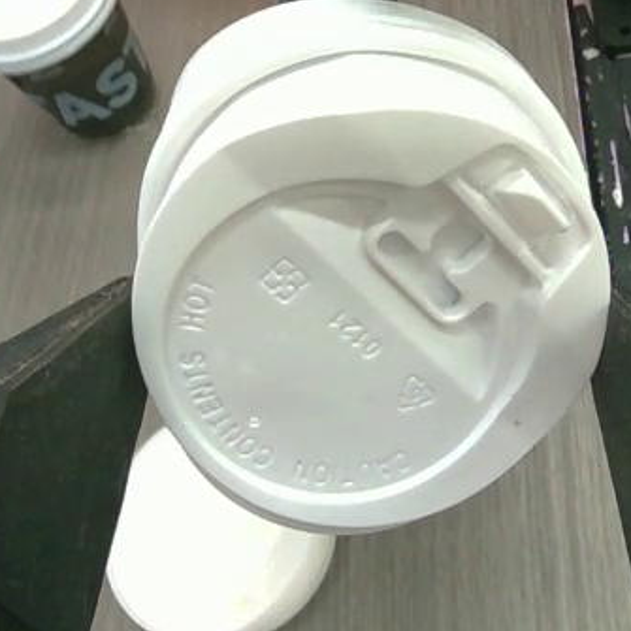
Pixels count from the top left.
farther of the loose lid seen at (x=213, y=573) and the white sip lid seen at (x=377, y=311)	The loose lid
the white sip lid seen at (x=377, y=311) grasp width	2.9 inches
